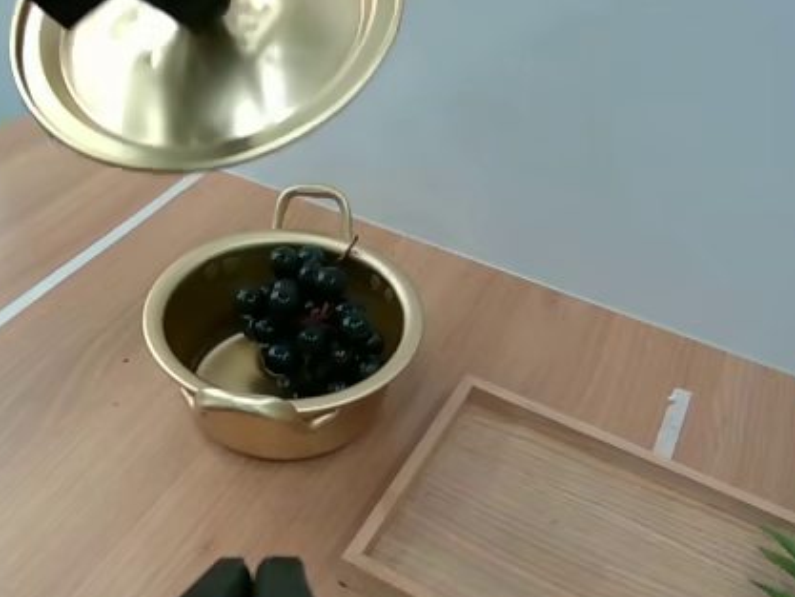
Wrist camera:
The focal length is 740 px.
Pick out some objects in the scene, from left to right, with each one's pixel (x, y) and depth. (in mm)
- gold metal pot: [191, 327], 487 mm
- black grape bunch: [311, 336], 437 mm

